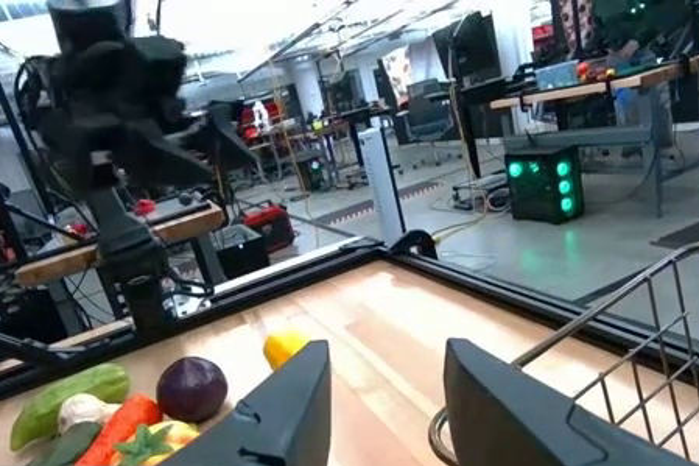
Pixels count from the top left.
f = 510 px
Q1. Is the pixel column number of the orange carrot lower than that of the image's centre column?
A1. yes

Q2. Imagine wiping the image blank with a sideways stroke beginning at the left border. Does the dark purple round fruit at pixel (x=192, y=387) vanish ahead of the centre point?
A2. yes

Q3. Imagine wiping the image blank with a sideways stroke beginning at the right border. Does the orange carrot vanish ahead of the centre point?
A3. no

